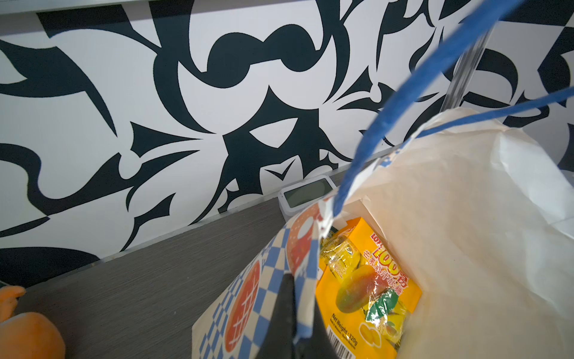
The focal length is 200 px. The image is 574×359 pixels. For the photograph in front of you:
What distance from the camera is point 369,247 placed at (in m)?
0.270

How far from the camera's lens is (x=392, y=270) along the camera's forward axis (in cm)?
26.6

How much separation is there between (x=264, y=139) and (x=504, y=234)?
0.411 metres

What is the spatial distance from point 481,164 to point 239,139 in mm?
401

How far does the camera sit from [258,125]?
1.481ft

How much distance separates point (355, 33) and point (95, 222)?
660 mm

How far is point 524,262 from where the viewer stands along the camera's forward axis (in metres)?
0.172

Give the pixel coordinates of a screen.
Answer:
(307,194)

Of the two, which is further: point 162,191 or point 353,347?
point 162,191

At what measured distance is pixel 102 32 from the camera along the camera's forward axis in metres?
0.276

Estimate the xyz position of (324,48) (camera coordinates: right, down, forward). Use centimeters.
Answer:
(6.8, -24.7, 42.5)

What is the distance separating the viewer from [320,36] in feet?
1.339

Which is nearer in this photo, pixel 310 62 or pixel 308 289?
pixel 308 289

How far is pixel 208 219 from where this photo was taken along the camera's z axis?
51.4 centimetres

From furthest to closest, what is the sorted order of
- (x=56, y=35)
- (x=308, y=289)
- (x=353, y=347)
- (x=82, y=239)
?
1. (x=82, y=239)
2. (x=56, y=35)
3. (x=353, y=347)
4. (x=308, y=289)

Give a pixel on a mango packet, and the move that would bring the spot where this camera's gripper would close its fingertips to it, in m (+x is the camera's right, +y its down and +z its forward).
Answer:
[367,279], offset (0.095, 0.076, 0.159)

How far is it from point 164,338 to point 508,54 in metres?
0.986

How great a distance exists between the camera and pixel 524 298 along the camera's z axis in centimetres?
18.5

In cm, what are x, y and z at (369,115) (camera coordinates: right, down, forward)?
(22.4, -15.6, 58.2)
